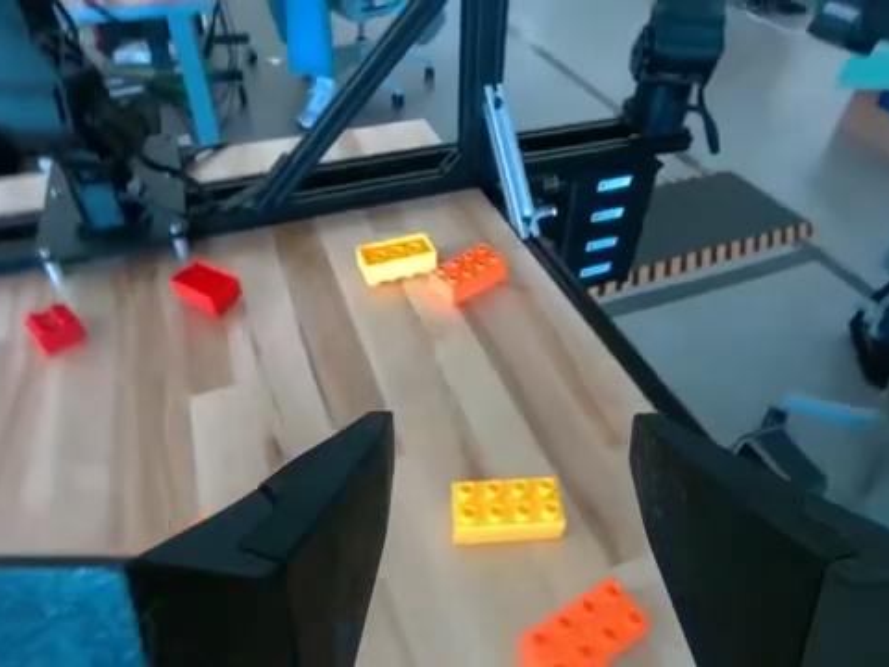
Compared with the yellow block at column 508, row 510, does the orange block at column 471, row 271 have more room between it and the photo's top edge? No.
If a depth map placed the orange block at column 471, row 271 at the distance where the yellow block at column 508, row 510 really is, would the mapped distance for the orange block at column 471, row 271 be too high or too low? Too low.
